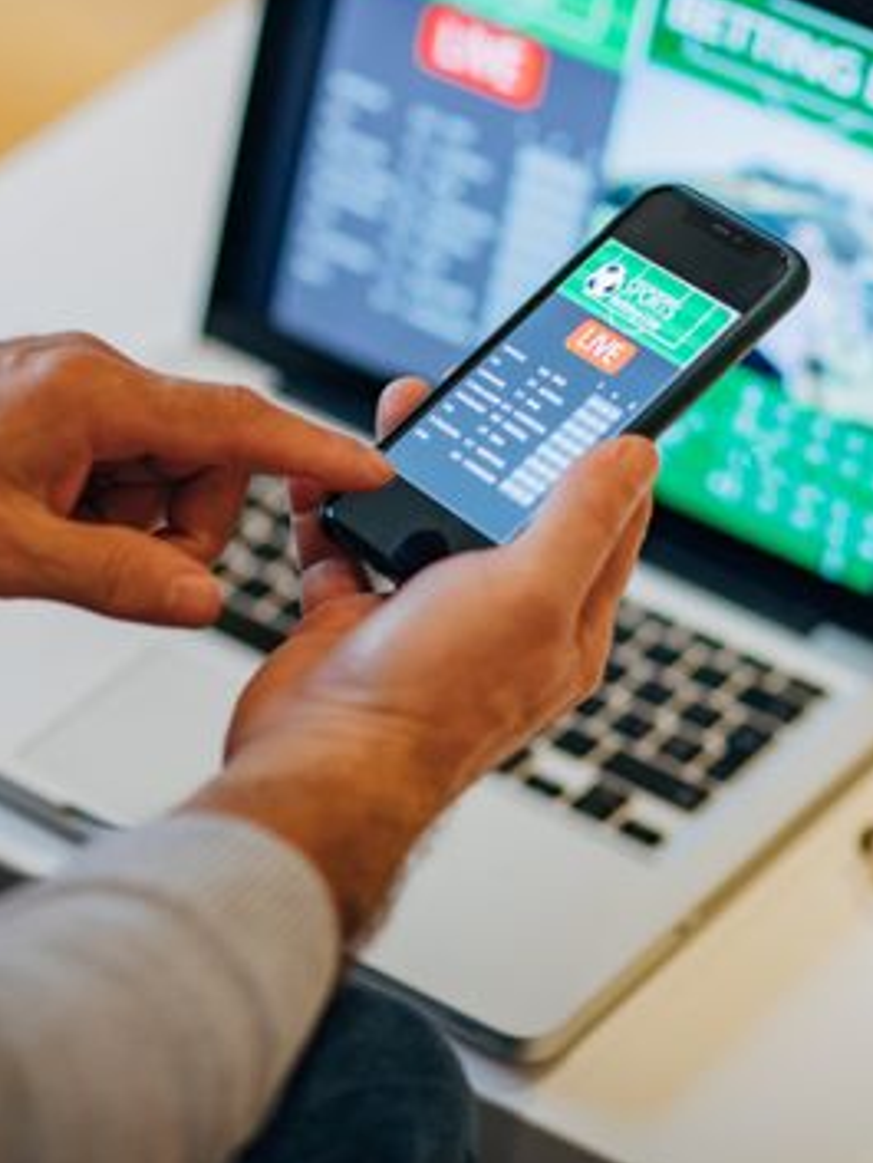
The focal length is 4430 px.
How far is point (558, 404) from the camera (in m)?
1.331
